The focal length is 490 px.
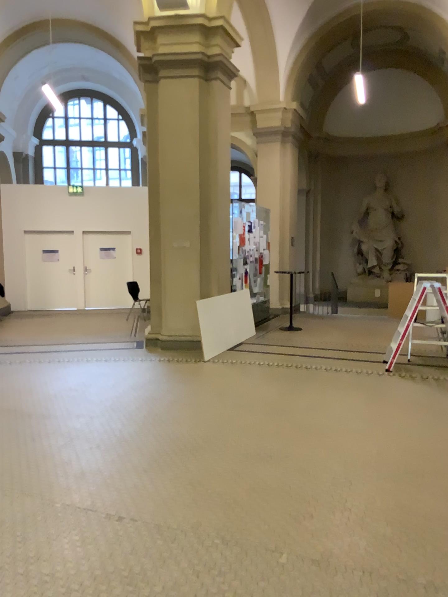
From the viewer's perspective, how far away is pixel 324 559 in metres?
2.40

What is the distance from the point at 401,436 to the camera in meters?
3.94

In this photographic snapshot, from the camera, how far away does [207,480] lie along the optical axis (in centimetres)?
319

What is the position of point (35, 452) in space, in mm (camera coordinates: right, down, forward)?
(-1402, 1149, 3639)

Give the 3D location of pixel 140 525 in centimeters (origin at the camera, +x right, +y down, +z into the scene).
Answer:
(-46, 124, 269)

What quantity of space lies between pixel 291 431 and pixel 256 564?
174 centimetres

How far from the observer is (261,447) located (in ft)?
12.2

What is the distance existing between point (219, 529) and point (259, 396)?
92.8 inches

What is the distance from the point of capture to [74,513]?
111 inches

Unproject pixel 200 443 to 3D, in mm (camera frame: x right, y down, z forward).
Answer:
(-187, 1130, 3805)

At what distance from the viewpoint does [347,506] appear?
9.46 ft

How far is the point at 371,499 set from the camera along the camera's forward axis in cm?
296

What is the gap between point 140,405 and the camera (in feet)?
15.3

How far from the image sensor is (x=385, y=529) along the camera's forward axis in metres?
2.65

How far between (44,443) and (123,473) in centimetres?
87
